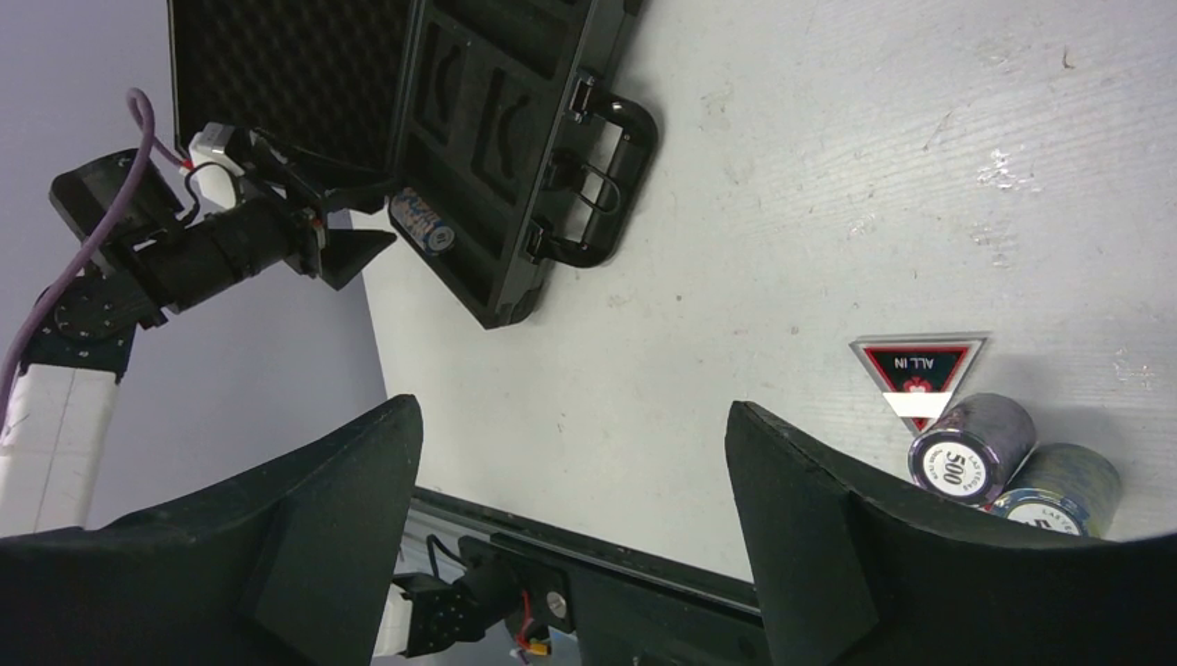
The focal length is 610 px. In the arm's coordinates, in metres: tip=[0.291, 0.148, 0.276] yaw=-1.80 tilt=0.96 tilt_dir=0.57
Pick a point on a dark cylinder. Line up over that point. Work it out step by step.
Dark cylinder: at (966, 454)
Spot straight below the gripper: (926, 274)
Error right in the picture ≈ 0.046 m
Error up in the picture ≈ -0.069 m
Picture right, in the arm's axes = (cos(yaw), sin(yaw)) = (cos(-1.80), sin(-1.80)) = (-0.227, -0.974)
Picture up, in the arm's axes = (-sin(yaw), cos(yaw)) = (0.974, -0.227)
Move = error right × picture right + error up × picture up = 0.046 × (-0.227, -0.974) + (-0.069) × (0.974, -0.227) = (-0.078, -0.029) m
Target = tip + move = (0.291, 0.148) + (-0.078, -0.029) = (0.213, 0.119) m
Distance to move = √((-0.078)² + (-0.029)²) = 0.083 m
Lined up before moving (within 0.02 m)? 0.083 ≥ 0.02, so no
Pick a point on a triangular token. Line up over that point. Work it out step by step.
Triangular token: at (918, 364)
Spot straight below the gripper: (926, 274)
Error right in the picture ≈ 0.004 m
Error up in the picture ≈ -0.051 m
Picture right, in the arm's axes = (cos(yaw), sin(yaw)) = (cos(-1.80), sin(-1.80)) = (-0.227, -0.974)
Picture up, in the arm's axes = (-sin(yaw), cos(yaw)) = (0.974, -0.227)
Move = error right × picture right + error up × picture up = 0.004 × (-0.227, -0.974) + (-0.051) × (0.974, -0.227) = (-0.051, 0.008) m
Target = tip + move = (0.291, 0.148) + (-0.051, 0.008) = (0.240, 0.156) m
Distance to move = √((-0.051)² + 0.008²) = 0.052 m
Lined up before moving (within 0.02 m)? 0.052 ≥ 0.02, so no
